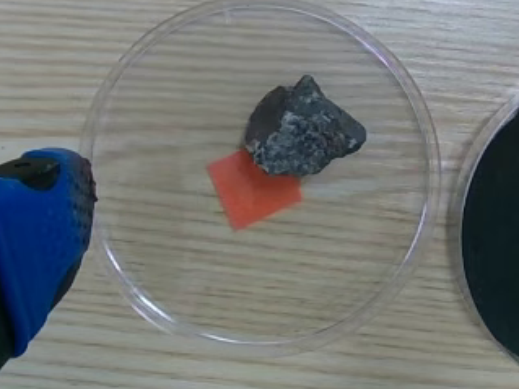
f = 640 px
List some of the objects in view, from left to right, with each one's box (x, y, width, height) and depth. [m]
1. orange paper square: [207, 150, 96, 79], 0.177 m
2. dark gray rock: [244, 75, 122, 102], 0.165 m

